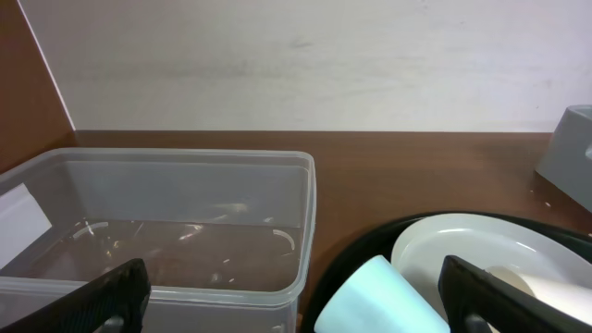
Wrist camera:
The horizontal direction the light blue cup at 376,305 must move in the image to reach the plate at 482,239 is right.
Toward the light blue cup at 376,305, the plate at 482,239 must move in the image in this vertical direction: down.
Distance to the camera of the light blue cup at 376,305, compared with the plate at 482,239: closer.
